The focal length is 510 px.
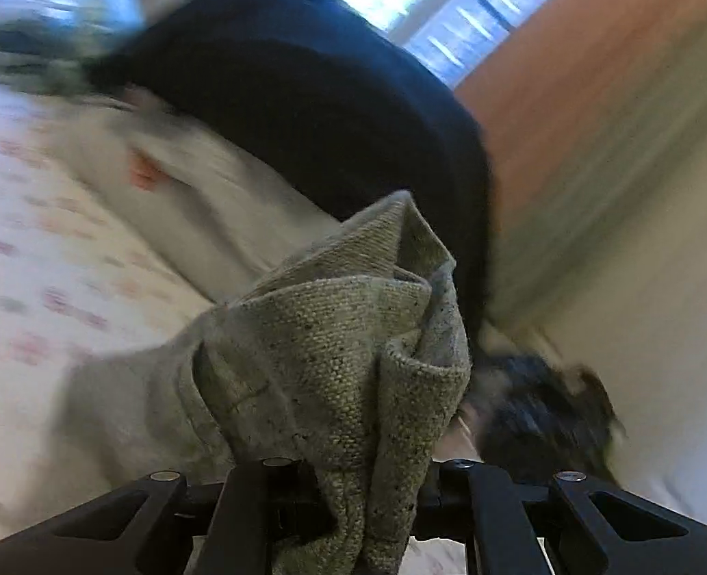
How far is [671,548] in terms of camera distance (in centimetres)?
5.9

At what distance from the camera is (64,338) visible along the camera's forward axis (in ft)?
1.161

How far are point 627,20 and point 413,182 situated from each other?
1034 millimetres

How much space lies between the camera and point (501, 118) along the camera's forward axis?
4.057 feet

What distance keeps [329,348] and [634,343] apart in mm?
1278

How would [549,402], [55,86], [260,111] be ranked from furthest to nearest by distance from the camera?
1. [549,402]
2. [55,86]
3. [260,111]

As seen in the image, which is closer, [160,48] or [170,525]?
[170,525]

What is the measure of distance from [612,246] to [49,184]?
140.4cm

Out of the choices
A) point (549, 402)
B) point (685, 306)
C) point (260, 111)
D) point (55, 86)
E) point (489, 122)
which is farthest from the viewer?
point (489, 122)

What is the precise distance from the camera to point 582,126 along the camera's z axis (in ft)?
4.060

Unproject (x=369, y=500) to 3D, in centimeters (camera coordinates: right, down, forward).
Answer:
(0.3, 4.5, 10.2)

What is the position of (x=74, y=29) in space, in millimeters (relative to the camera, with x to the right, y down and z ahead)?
(-430, -406, 627)

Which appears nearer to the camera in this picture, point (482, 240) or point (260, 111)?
point (260, 111)

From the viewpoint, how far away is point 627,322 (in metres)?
1.209

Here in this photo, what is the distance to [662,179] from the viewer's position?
4.199ft

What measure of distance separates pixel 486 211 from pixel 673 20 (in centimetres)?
100.7

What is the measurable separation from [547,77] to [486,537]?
1359 mm

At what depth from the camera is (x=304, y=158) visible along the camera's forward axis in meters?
0.553

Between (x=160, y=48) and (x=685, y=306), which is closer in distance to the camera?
(x=160, y=48)

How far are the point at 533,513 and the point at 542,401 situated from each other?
2.932 ft

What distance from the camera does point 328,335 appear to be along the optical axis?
0.105 meters

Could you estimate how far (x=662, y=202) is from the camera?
4.291ft

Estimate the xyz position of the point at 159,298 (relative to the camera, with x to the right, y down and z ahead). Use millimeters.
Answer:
(-204, 10, 509)
